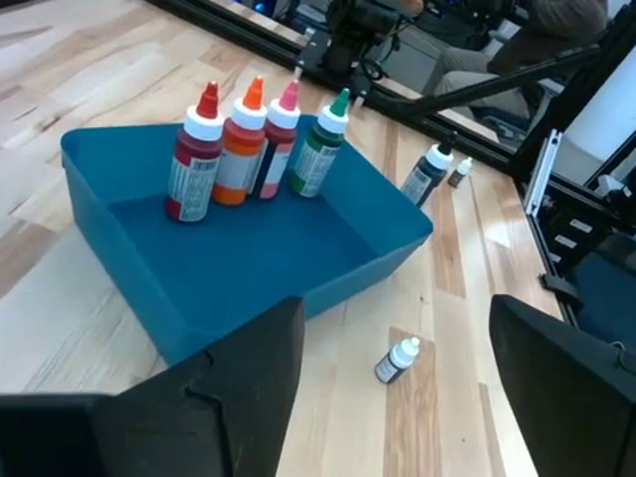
1. Compare the depth of the tray at pixel 255,259 and the spot at pixel 533,147; which is closer to the camera?
the tray at pixel 255,259
2. Work out how far the spot at pixel 284,236 is from the camera's viewpoint. (in centimeters)
41.6 centimeters
3. What depth would a depth sensor at the camera report for the spot at pixel 619,452? (in centimeters)
5.6 centimeters
4. As seen in the photo, which lies farther from the camera: the spot at pixel 570,252 or the bottles at pixel 247,147?
the spot at pixel 570,252
5. depth from camera for the spot at pixel 107,312
(in centimeters)
29.9 centimeters
6. Based on this photo, what's the distance between the spot at pixel 376,40 and the tray at pixel 255,259? (in centimeters)
46.1 centimeters
7. Along the viewing direction, how far away is the spot at pixel 376,40? (in centimeters)
66.8 centimeters
